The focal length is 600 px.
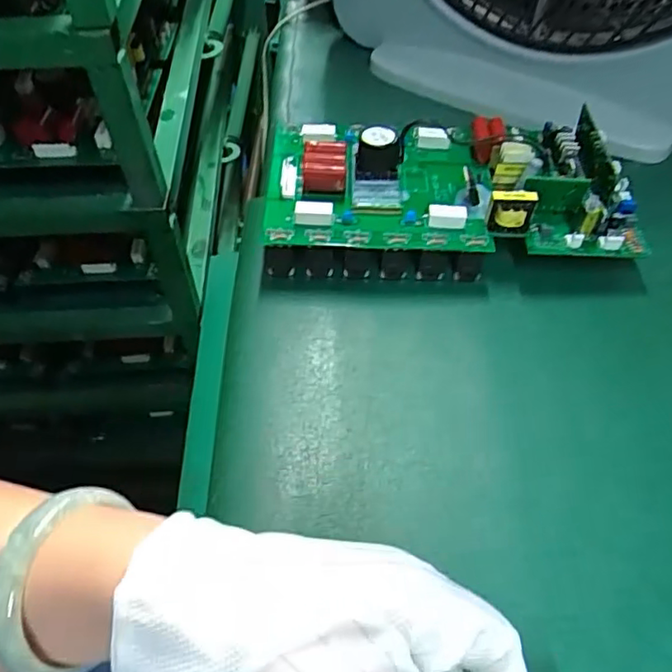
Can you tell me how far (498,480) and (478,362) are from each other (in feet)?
0.23

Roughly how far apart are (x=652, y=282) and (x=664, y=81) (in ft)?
0.56

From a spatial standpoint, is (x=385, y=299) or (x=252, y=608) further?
(x=385, y=299)

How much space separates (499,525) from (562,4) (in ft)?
1.49

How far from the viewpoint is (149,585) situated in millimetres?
189

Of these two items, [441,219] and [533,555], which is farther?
[441,219]

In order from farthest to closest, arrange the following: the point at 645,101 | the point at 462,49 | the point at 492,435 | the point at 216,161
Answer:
the point at 216,161 > the point at 462,49 > the point at 645,101 > the point at 492,435

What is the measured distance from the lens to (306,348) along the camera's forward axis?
0.34m

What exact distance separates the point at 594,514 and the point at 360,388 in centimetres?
12.9

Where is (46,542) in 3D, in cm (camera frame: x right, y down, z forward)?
(-10.4, 7.4, 21.4)

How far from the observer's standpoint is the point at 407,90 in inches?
20.41

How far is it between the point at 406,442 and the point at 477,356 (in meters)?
0.07

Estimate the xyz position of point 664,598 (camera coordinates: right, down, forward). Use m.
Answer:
(0.143, 0.114, 0.260)

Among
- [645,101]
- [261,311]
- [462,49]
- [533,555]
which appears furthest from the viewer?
[462,49]

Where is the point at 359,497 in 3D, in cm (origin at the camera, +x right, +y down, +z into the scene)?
(1.1, 7.7, 28.6)

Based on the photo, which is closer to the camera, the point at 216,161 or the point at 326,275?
the point at 326,275

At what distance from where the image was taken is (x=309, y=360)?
33.0 centimetres

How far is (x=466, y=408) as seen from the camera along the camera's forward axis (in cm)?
31.6

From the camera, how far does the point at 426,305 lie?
0.36 m

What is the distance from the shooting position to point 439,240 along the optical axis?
13.82 inches

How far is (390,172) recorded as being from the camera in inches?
14.50

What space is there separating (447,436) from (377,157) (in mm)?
172

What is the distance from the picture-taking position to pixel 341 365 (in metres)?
0.33
